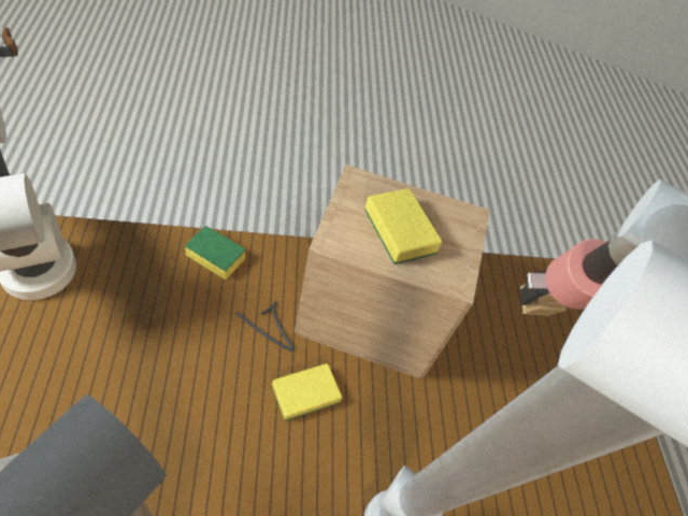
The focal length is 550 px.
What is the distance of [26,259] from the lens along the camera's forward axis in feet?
3.018

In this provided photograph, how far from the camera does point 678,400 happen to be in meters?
0.208

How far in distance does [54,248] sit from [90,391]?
0.255 m

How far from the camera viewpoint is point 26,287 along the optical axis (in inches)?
37.99

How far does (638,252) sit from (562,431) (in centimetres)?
10.5

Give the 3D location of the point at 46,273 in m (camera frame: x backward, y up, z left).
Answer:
(-0.988, -0.029, 0.550)

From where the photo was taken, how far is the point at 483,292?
1166mm

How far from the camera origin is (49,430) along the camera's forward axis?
317mm

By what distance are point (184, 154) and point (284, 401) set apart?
185.2 centimetres

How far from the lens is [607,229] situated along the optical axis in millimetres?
2643

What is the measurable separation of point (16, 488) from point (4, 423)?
69.7 centimetres

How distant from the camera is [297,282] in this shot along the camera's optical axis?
3.636 feet

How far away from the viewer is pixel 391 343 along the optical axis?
963mm

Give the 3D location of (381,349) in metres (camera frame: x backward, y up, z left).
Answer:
(-0.990, -0.163, -0.065)

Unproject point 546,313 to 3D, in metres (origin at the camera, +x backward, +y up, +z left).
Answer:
(-0.827, -0.080, -0.292)

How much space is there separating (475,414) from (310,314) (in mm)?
345

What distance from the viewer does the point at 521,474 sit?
1.216 feet
